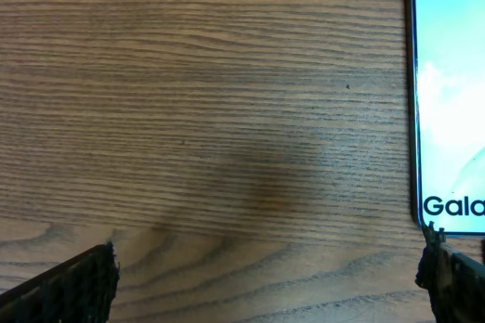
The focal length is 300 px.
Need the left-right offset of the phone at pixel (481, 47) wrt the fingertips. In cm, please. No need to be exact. right: 11
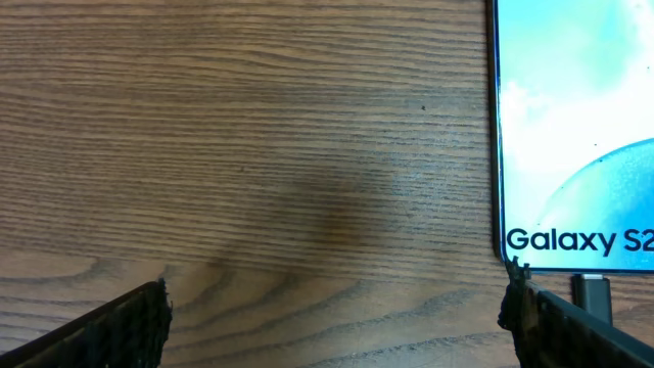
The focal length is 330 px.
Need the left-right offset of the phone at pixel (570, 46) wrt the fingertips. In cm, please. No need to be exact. right: 11
